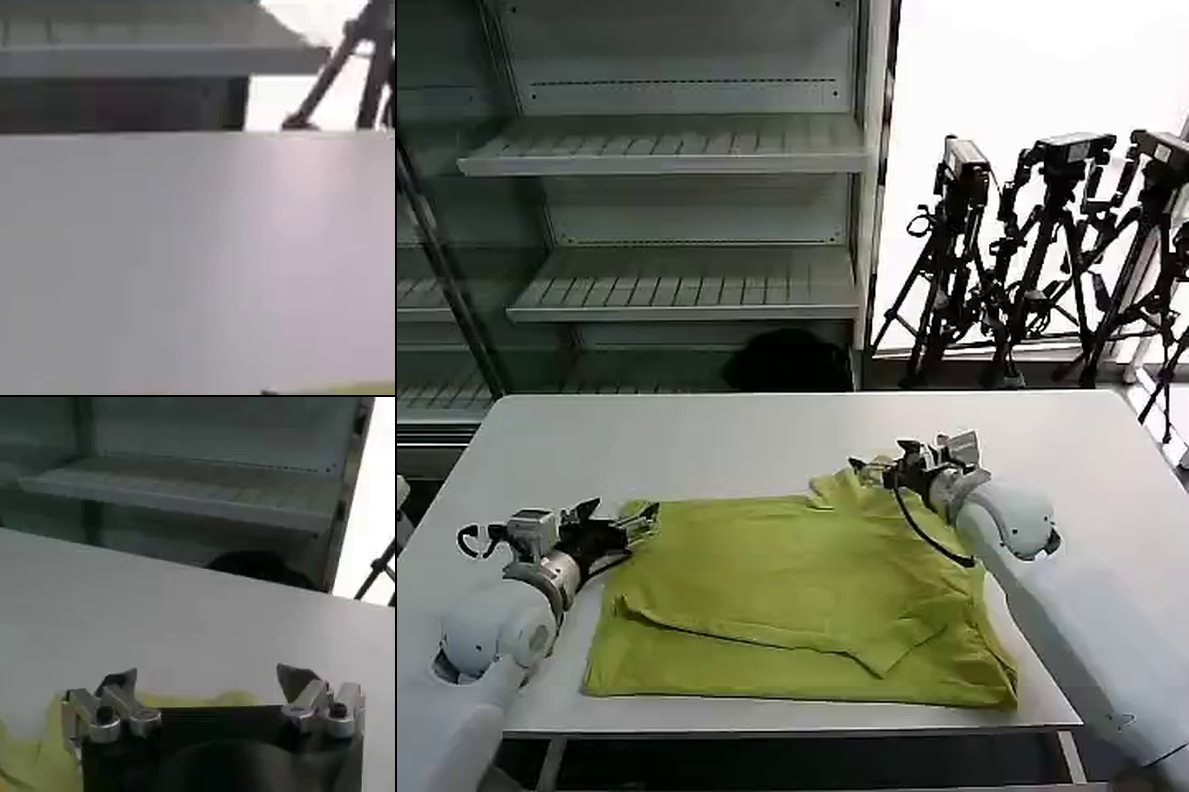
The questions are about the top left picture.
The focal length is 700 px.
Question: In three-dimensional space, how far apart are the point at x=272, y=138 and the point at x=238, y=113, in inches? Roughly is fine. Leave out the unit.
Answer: 33

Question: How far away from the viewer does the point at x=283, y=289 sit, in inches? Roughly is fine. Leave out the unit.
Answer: 13

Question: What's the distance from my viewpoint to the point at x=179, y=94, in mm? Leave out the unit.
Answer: 1270

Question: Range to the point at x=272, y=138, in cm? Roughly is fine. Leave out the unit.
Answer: 49

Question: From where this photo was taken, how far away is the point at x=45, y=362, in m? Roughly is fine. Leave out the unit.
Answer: 0.26

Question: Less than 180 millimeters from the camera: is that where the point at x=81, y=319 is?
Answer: no

